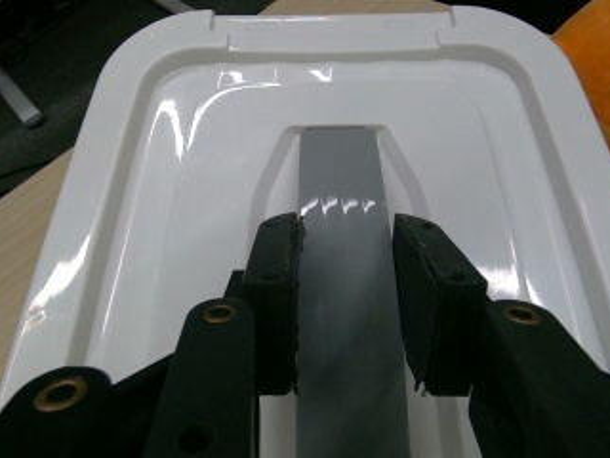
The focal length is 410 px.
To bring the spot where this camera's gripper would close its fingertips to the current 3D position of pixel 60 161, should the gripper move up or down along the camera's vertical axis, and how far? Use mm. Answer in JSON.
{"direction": "up", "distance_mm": 77}

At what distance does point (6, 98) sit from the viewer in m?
1.554

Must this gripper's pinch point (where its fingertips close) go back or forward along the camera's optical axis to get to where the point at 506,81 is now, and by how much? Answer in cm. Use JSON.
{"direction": "forward", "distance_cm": 6.1}

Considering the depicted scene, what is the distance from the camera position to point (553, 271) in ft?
0.415

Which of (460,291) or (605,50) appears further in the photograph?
(605,50)

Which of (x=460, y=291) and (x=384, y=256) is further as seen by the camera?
(x=384, y=256)

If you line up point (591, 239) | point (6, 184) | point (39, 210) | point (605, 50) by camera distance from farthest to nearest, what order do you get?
point (6, 184) > point (39, 210) > point (605, 50) > point (591, 239)

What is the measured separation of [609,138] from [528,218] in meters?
0.225

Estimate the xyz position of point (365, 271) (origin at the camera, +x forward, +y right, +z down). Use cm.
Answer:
(10.5, 1.5, 1.1)

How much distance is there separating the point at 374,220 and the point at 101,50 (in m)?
1.967

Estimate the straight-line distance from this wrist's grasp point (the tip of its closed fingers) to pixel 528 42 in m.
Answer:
0.131

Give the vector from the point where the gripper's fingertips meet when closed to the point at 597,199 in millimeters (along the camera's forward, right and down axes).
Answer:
(14, 79, -16)

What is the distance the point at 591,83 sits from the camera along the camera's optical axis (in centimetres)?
29.5

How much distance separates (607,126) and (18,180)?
5.152 ft

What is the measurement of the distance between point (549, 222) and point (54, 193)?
426 millimetres

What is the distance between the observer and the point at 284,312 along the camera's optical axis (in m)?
0.081

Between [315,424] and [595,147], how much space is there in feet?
0.432

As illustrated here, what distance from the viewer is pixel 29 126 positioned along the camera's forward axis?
1480 mm

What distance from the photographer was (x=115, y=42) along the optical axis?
173.7 centimetres

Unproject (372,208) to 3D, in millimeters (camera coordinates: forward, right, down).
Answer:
(119, 20, -6)

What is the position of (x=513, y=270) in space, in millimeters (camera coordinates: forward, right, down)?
(132, 67, 13)

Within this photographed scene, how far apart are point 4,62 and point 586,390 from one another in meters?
2.275

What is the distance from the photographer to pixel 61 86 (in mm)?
1609

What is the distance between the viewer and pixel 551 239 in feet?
0.442

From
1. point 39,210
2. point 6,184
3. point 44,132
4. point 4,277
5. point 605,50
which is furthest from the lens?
point 44,132

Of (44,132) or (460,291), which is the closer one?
(460,291)

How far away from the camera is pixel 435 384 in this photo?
0.081 metres
